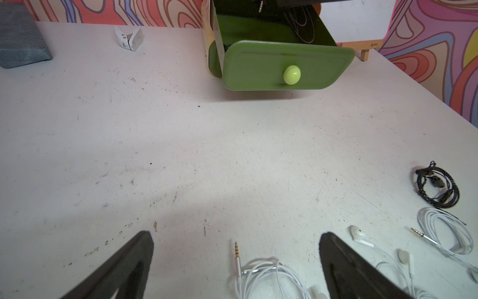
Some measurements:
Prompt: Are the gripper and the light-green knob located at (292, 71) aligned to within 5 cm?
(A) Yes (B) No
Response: B

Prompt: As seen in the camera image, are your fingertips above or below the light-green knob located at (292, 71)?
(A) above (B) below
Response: B

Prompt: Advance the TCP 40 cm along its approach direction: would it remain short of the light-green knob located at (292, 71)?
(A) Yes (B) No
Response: B

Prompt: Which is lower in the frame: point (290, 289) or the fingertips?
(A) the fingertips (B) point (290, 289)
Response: B

